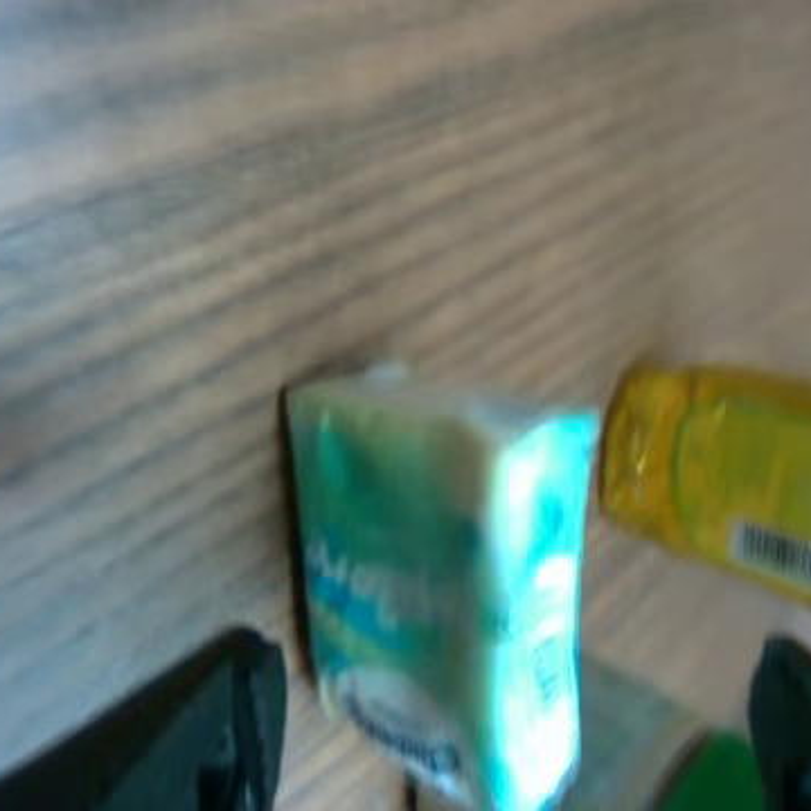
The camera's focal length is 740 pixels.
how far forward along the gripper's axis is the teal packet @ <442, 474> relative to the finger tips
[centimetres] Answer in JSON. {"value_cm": 2.6}
